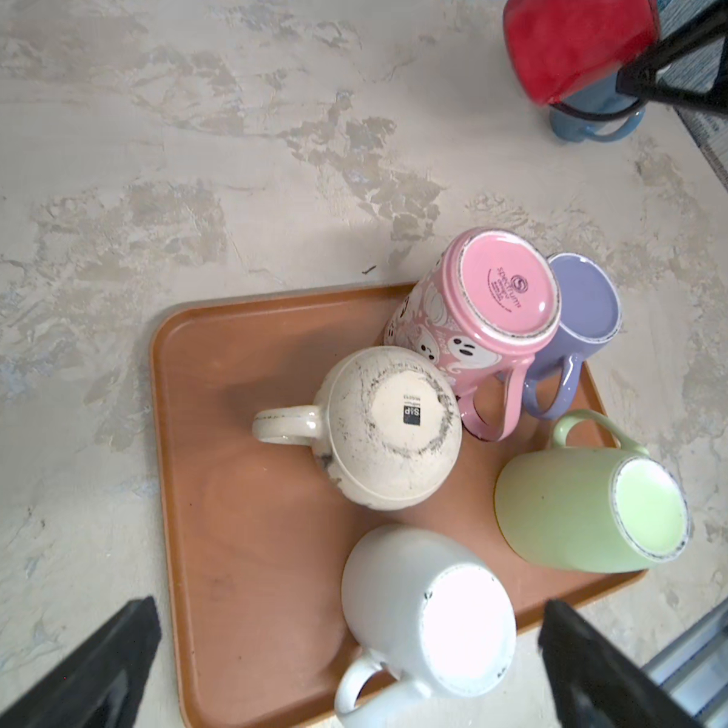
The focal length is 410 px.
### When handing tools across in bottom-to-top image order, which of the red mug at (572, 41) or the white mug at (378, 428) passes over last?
the red mug

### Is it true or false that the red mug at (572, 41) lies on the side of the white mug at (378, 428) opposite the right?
false

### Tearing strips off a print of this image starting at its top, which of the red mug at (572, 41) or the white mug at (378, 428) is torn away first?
the red mug

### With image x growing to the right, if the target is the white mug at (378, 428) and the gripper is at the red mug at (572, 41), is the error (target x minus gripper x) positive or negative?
negative

